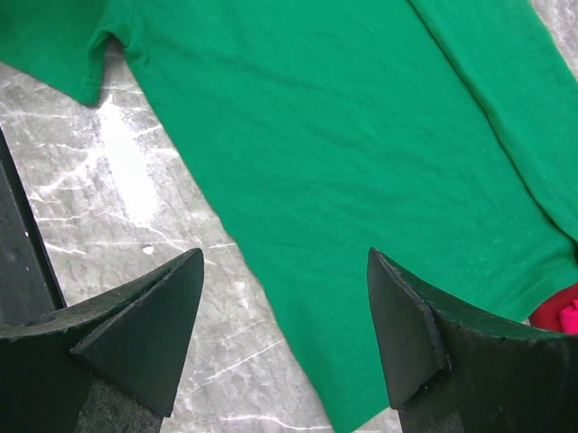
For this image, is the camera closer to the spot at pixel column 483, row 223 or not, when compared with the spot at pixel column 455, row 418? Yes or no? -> No
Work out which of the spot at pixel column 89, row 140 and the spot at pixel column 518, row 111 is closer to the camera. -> That would be the spot at pixel column 89, row 140.
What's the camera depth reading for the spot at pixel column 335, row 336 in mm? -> 298 millimeters or so.
